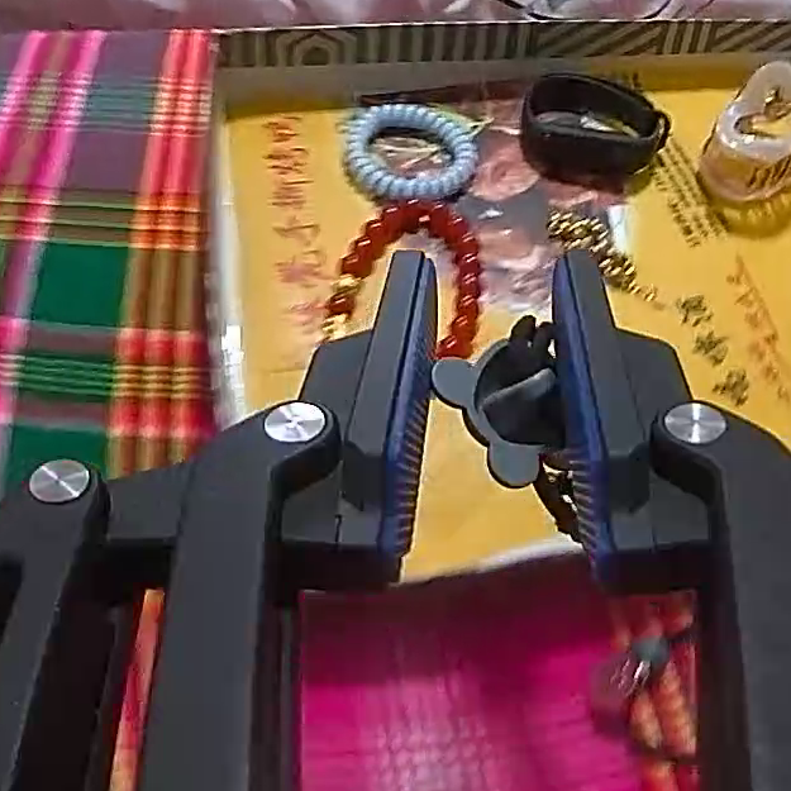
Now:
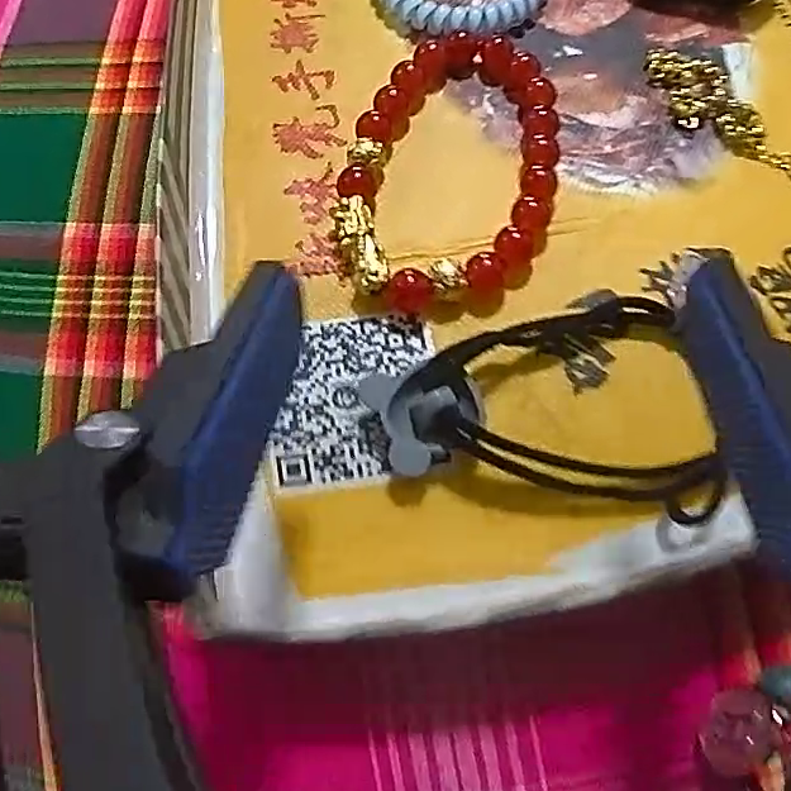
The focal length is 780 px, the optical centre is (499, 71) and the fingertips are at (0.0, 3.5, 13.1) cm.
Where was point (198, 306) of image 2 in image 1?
[227, 392]
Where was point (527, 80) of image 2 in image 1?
[460, 235]
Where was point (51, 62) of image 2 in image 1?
[99, 205]
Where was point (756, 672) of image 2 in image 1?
[627, 642]
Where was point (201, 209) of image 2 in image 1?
[224, 323]
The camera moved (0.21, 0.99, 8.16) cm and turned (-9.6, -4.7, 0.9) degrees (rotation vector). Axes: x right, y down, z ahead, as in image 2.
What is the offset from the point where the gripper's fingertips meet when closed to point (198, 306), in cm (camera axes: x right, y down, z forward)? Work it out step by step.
In image 1: (227, 392)
Lens distortion: too large to triangulate
Depth ≈ 15.5 cm
Right of the camera ≈ -6.5 cm
Down from the camera ≈ 5.1 cm
Offset = (right, down, depth) − fingertips = (-6.5, 5.1, 15.5) − (0.0, 3.5, 13.1) = (-6.5, 1.6, 2.4) cm
Would the fingertips close on that exact spot? no
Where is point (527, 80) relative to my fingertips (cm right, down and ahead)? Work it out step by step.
In image 1: (460, 235)
Lens distortion: too large to triangulate
Depth ≈ 20.9 cm
Right of the camera = (x − centre x) × depth ÷ focal length = (527 − 499) × 20.9 ÷ 780 = 0.8 cm
Down from the camera = (y − centre y) × depth ÷ focal length = (80 − 71) × 20.9 ÷ 780 = 0.2 cm
Offset = (right, down, depth) − fingertips = (0.8, 0.2, 20.9) − (0.0, 3.5, 13.1) = (0.8, -3.3, 7.8) cm
Would the fingertips close on that exact spot? no
